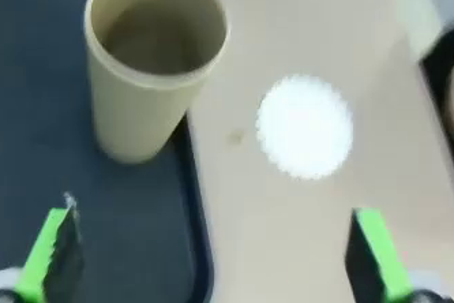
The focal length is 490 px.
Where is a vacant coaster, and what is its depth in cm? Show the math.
Location: (304, 119)
Endpoints: (268, 91), (342, 164)
Span in pixels = √((342 − 268)² + (164 − 91)²) = 104 px
Physical span ≈ 10.0 cm
Distance from the camera = focal length × physical span / span in pixels = 490 × 10.0 / 104 = 47.1 cm
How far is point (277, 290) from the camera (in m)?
0.386
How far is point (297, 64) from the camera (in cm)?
49.7
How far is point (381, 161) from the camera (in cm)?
46.8
